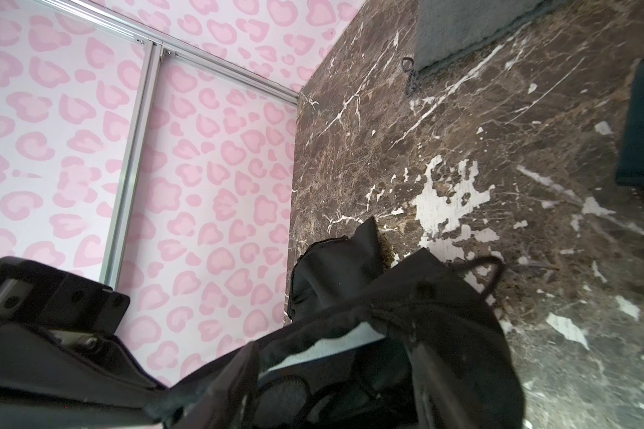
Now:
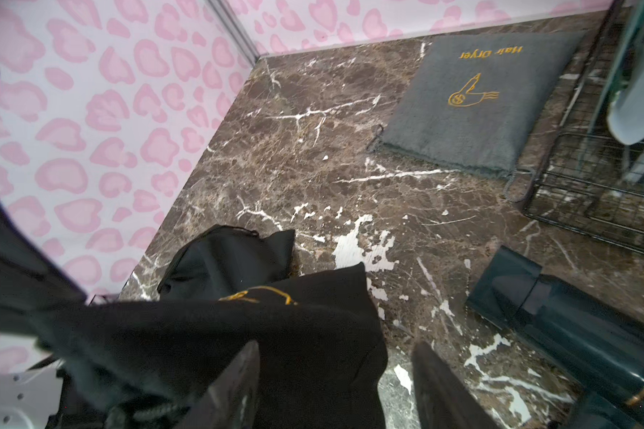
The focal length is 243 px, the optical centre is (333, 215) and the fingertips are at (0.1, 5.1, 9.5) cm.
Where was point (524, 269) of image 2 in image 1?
out of view
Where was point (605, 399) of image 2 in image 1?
out of view
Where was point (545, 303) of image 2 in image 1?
out of view
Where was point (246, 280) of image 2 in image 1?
[342, 281]
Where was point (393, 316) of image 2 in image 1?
[515, 255]
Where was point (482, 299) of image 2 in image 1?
out of view
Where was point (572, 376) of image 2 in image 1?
out of view
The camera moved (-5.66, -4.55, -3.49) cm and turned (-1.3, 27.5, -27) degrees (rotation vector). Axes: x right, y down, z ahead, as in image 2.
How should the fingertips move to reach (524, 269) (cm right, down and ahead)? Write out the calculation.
In image 1: out of view, so can't triangulate
Depth ≈ 23.1 cm
Right of the camera ≈ 18.2 cm
Down from the camera ≈ 4.8 cm
Offset = (right, down, depth) − fingertips = (18.2, 4.8, 23.1) − (0.1, 5.1, 9.5) = (18.1, -0.3, 13.6) cm
Between the fingers? no
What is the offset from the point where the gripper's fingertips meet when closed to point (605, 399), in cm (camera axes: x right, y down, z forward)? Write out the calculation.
In image 1: out of view, so can't triangulate
Depth ≈ 18.8 cm
Right of the camera ≈ 21.1 cm
Down from the camera ≈ 13.4 cm
Offset = (right, down, depth) − fingertips = (21.1, 13.4, 18.8) − (0.1, 5.1, 9.5) = (21.0, 8.3, 9.3) cm
Between the fingers? no
